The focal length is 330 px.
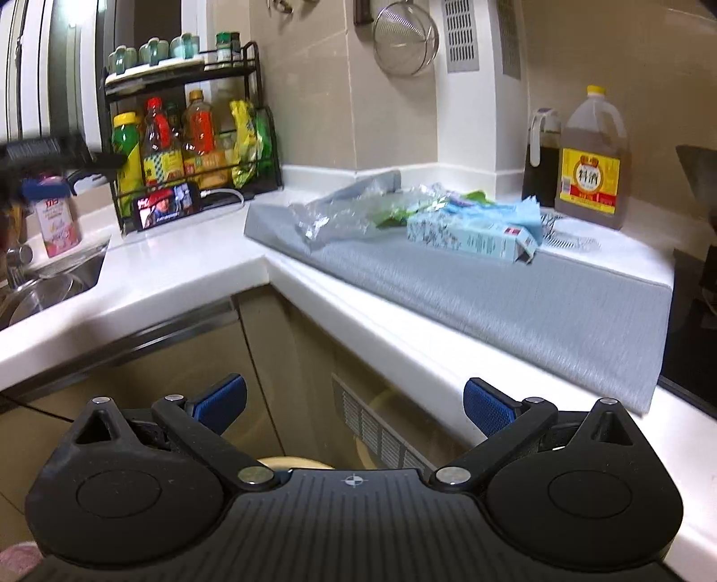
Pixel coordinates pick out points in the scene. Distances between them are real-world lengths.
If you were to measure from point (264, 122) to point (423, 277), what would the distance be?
2.153 feet

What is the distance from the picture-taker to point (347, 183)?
59.4 cm

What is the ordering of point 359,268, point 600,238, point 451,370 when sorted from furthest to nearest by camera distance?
point 600,238 > point 359,268 > point 451,370

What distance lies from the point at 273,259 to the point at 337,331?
14.3cm

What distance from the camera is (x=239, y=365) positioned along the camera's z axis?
17.91 inches

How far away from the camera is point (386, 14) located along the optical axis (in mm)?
441

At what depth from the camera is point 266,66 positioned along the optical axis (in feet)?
2.289

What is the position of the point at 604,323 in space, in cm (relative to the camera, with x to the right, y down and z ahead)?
(19.1, 1.9, 20.7)

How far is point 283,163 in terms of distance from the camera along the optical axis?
796mm

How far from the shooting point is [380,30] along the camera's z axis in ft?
1.515

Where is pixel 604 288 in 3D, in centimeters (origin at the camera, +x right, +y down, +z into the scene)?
(23.3, -1.0, 25.2)

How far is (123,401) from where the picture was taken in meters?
0.358

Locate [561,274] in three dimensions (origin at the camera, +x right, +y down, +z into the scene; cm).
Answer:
(20.4, -2.5, 28.8)

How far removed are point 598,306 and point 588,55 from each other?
59.1cm

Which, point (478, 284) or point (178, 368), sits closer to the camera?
point (478, 284)

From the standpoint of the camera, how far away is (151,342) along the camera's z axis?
36.3 centimetres

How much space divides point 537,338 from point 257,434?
0.477 metres

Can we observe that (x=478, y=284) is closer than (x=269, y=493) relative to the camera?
No

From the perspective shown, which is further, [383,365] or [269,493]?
[383,365]

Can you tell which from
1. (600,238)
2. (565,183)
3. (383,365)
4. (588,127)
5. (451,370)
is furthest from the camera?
(565,183)

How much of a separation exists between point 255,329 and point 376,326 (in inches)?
9.92

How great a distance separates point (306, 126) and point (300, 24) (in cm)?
24.6

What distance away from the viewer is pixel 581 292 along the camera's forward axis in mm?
253
